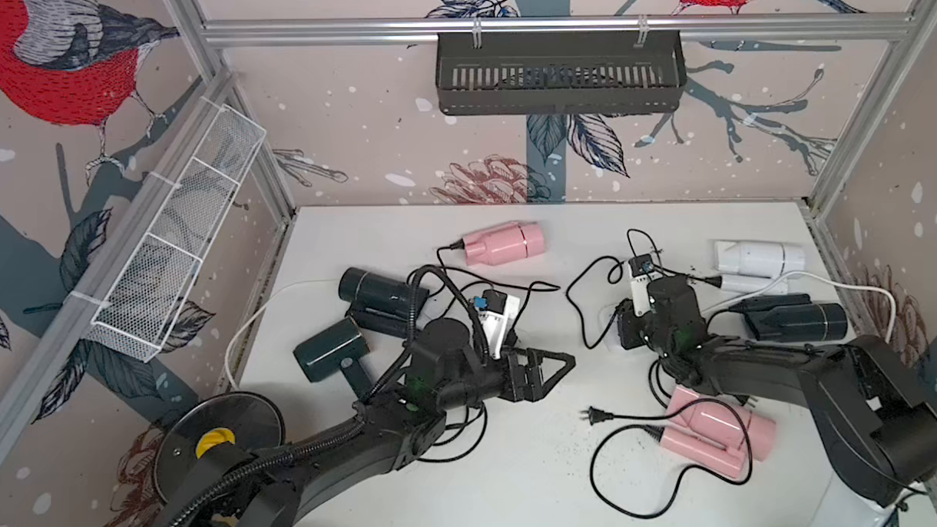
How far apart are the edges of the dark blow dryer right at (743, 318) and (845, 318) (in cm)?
17.0
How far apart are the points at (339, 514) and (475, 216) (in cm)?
65.0
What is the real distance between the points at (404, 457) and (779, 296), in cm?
75.9
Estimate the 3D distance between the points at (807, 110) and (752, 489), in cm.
71.2
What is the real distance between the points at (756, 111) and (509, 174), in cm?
51.4
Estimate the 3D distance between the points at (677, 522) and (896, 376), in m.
0.427
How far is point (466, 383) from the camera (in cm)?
71.2
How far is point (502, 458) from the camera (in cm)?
87.7
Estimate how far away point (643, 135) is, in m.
1.153
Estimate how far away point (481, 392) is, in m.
0.722
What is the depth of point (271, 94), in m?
1.063
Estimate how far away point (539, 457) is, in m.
0.880
